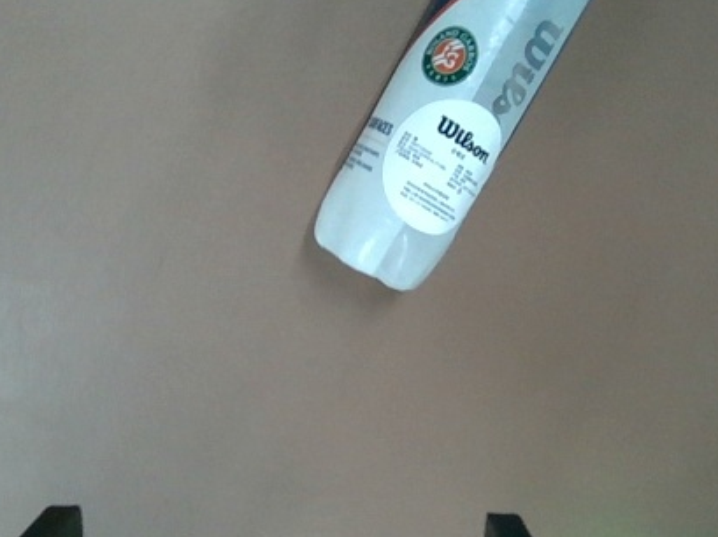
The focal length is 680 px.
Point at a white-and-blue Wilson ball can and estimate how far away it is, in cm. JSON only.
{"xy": [462, 92], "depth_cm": 33.9}
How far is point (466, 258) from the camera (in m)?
0.445
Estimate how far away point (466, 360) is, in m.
0.468
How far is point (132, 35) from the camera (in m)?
0.368
